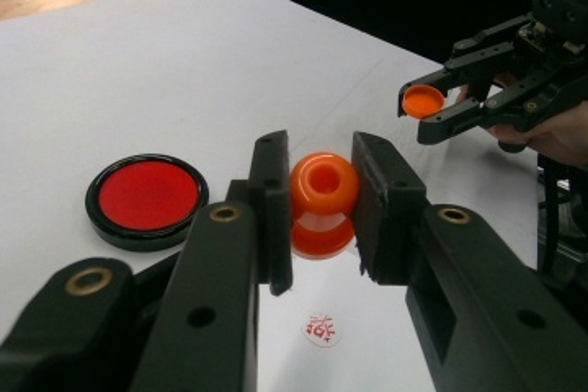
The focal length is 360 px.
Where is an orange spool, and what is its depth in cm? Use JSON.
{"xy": [322, 175], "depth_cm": 10.2}
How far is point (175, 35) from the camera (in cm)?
37.3
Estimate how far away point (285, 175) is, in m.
0.085
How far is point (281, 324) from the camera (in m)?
0.186
